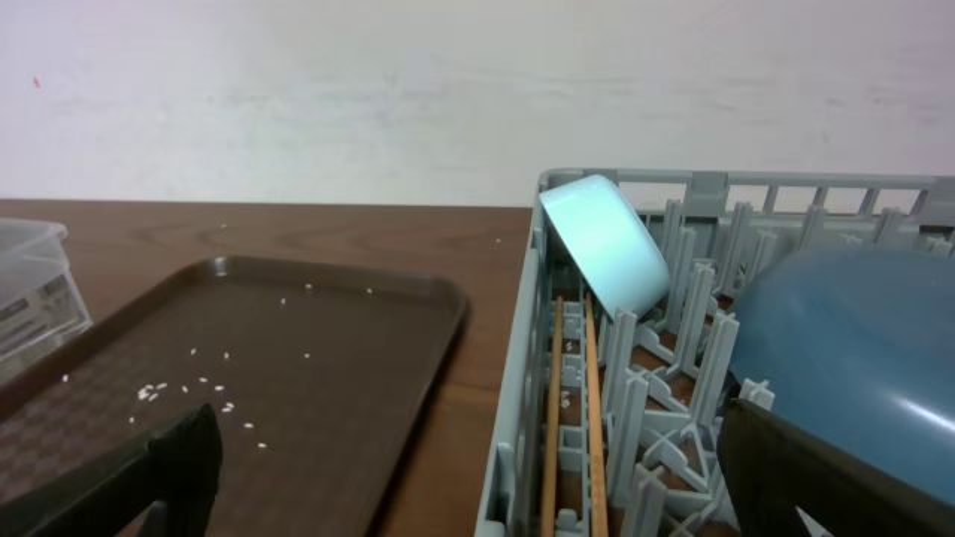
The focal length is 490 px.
The fingertips would come level with the brown tray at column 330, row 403 after a forward move of 193 mm.
For the fingers to line up with the brown tray, the hand should shift 100 mm left.
